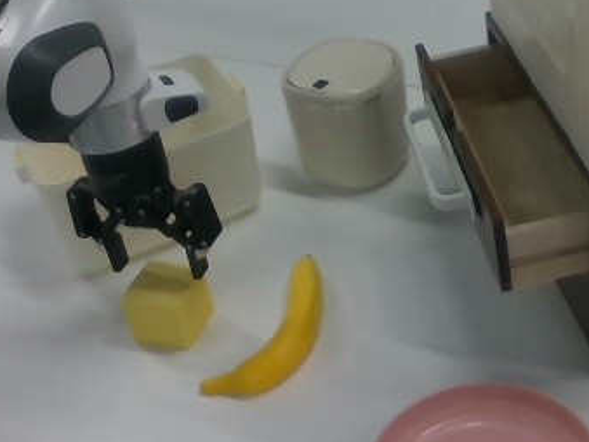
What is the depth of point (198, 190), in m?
1.003
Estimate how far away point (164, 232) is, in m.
1.016
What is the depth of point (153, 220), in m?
1.010
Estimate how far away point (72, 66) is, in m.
0.840
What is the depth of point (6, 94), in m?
0.811
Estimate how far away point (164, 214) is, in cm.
101.3
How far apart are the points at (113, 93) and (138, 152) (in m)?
0.068
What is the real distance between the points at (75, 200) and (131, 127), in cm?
13.9
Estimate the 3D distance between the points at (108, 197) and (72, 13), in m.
0.197
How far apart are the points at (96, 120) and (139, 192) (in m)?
0.088
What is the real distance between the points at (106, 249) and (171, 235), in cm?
9.0
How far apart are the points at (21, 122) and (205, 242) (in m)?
0.248
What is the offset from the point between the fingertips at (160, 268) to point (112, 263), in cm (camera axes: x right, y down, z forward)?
-5.0, -0.5, 0.1
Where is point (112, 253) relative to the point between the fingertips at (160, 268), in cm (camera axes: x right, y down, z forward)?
-4.7, -1.7, -0.8
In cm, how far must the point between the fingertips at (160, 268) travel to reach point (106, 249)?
5.7
